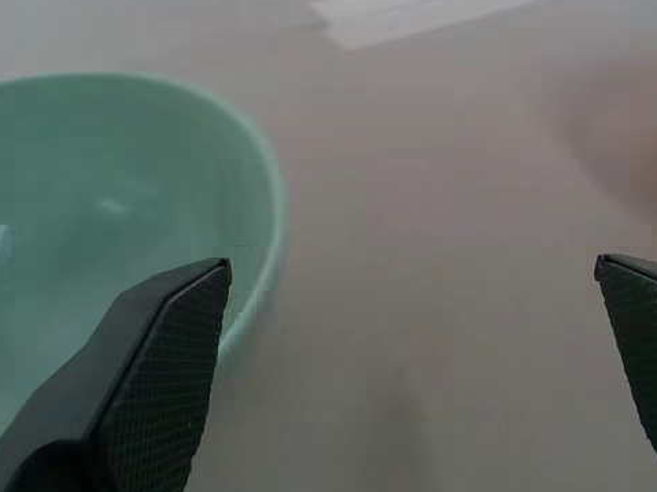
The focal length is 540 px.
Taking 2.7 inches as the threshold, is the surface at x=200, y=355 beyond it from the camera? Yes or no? yes
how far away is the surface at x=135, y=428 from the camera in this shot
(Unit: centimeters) about 6.5 centimeters
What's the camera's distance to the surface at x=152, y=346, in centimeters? about 7.0 centimeters
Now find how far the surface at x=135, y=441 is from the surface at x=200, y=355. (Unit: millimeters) about 23 millimeters
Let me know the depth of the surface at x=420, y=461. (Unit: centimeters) about 15.2 centimeters
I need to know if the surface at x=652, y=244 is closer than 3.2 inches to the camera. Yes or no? no
